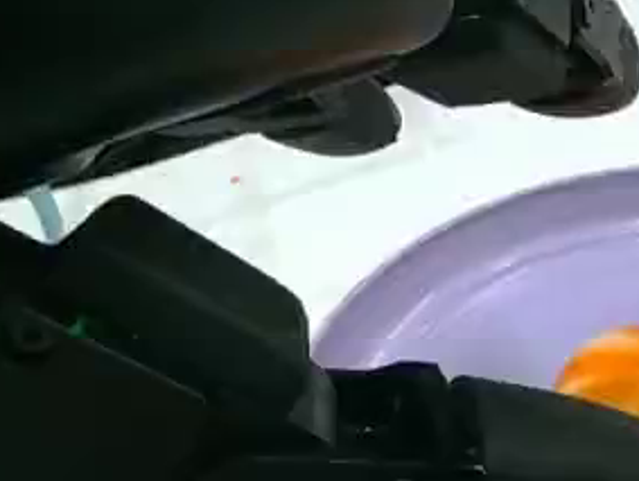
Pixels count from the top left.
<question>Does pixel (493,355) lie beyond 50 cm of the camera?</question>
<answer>No</answer>
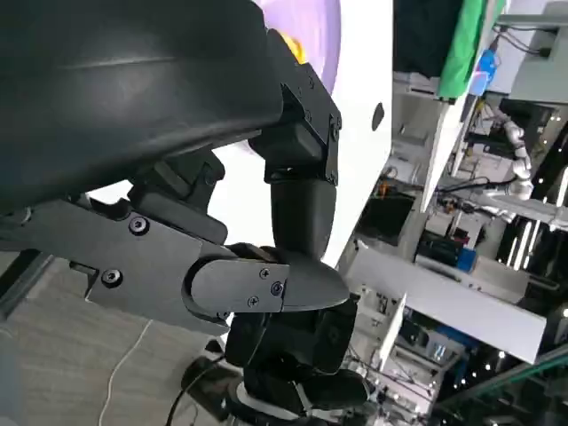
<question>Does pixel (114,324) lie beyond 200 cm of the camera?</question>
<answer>No</answer>
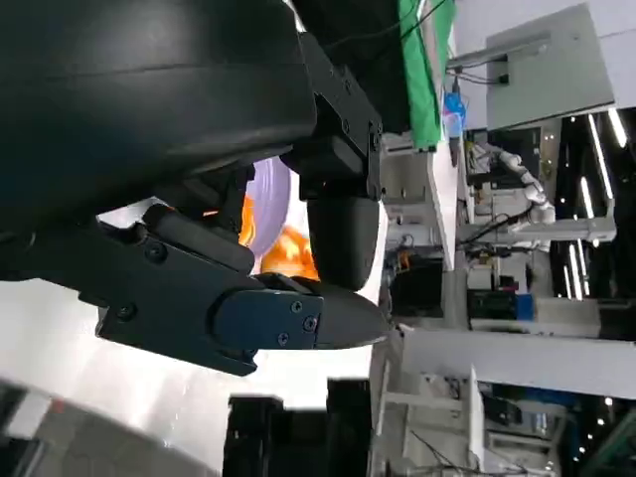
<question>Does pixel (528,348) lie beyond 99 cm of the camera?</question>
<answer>Yes</answer>
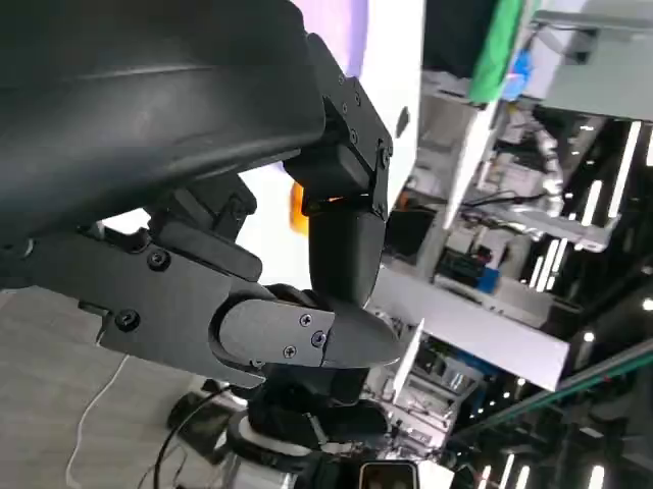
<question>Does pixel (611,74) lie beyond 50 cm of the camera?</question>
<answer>Yes</answer>
